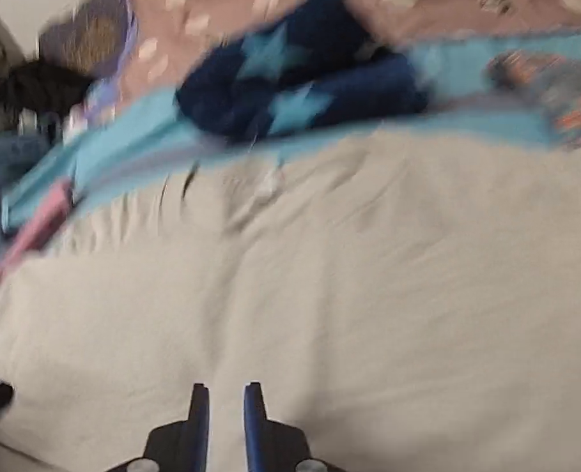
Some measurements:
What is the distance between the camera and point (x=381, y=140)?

about 253 millimetres

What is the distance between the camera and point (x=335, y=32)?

about 286 millimetres

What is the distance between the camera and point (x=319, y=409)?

about 141 millimetres

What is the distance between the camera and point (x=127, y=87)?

about 926 millimetres

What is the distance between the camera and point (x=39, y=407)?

about 179 millimetres

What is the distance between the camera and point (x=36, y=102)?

about 1000 millimetres

